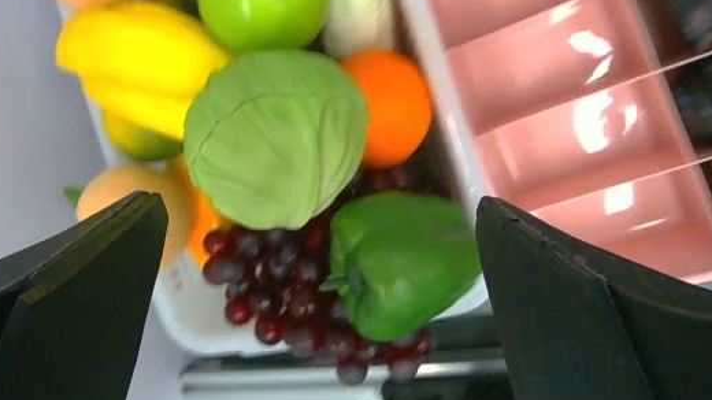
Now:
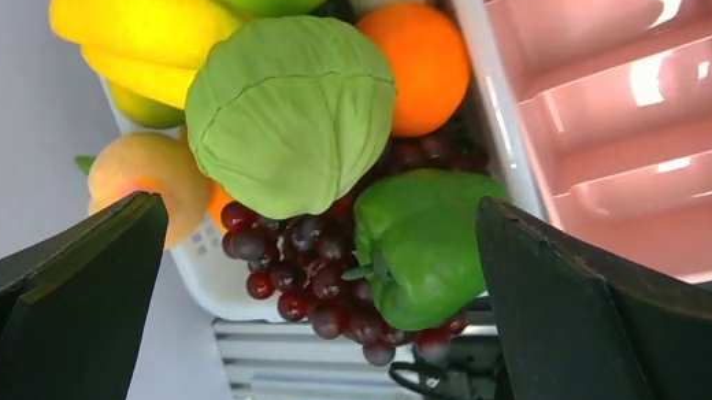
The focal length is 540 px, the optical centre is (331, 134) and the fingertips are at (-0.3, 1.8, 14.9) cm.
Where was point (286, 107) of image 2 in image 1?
[276, 121]
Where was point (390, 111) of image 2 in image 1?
[364, 139]
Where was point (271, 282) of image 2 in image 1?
[249, 307]
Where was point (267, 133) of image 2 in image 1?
[259, 143]
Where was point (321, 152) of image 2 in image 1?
[305, 163]
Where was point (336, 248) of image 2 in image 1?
[312, 269]
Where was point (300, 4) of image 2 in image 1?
[286, 45]
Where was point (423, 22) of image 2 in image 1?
[392, 65]
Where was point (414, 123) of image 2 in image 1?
[383, 155]
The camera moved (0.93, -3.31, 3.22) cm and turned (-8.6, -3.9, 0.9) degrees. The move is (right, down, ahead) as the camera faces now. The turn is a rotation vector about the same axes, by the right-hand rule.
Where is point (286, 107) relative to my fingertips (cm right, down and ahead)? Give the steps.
Same point in image 1: (276, 121)
Lens distortion: small
Corrected for the turn = (276, 121) rotated by (8.6, 3.9, -0.9) degrees = (312, 40)
Disparity in y = 40 - 107 = -67 px
Pixels from centre = 40 - 134 = -94 px
Depth = (focal length * move down - pixels from centre * move ahead) / disparity = (540 * (-3.31) - (-94) * 3.22) / (-67) = (-1787.4 - (-302.68)) / (-67) = -1484.72 / (-67) = 22.2 cm
Right of the camera = (x - centre x) * depth / focal length = (286 - 331) * 22.2 / 540 = -1.9 cm
Down from the camera = (y - centre y) * depth / focal length = (107 - 134) * 22.2 / 540 = -1.1 cm
From the fingertips = (right, down, depth) - fingertips = (-1.9, -1.1, 22.2) - (-0.3, 1.8, 14.9) = (-1.6, -2.9, 7.3) cm
Between the fingers? no
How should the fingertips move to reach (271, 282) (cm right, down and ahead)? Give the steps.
Same point in image 1: (249, 307)
Lens distortion: small
Corrected for the turn = (249, 307) rotated by (8.6, 3.9, -0.9) degrees = (291, 221)
Disparity in y = 221 - 282 = -61 px
Pixels from centre = 221 - 134 = 87 px
Depth = (focal length * move down - pixels from centre * move ahead) / disparity = (540 * (-3.31) - 87 * 3.22) / (-61) = (-1787.4 - 280.14) / (-61) = -2067.54 / (-61) = 33.9 cm
Right of the camera = (x - centre x) * depth / focal length = (271 - 331) * 33.9 / 540 = -3.8 cm
Down from the camera = (y - centre y) * depth / focal length = (282 - 134) * 33.9 / 540 = 9.3 cm
From the fingertips = (right, down, depth) - fingertips = (-3.8, 9.3, 33.9) - (-0.3, 1.8, 14.9) = (-3.5, 7.5, 19.0) cm
Between the fingers? no
